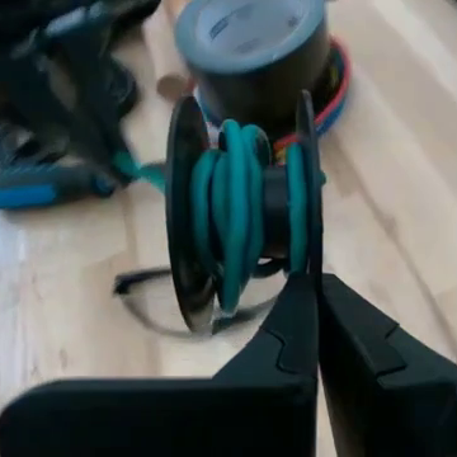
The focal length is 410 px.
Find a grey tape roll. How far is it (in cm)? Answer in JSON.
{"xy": [268, 64], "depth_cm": 25.3}
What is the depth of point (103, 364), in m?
0.268
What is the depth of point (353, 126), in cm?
30.6
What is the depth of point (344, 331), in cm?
7.3
